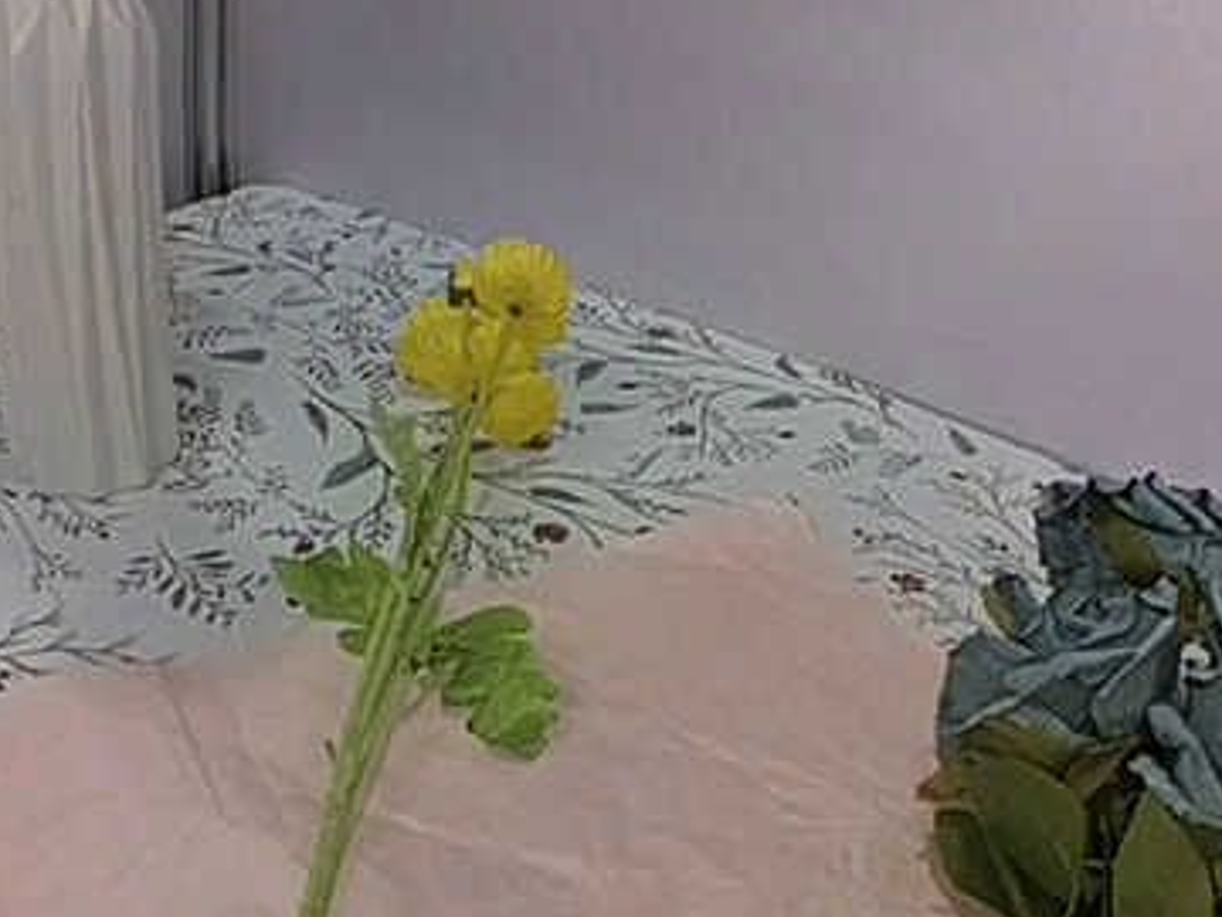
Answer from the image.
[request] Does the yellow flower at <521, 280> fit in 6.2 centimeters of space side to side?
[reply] Yes.
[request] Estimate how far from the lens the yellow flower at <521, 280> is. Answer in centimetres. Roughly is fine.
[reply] 47
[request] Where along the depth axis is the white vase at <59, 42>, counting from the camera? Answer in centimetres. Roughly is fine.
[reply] 35
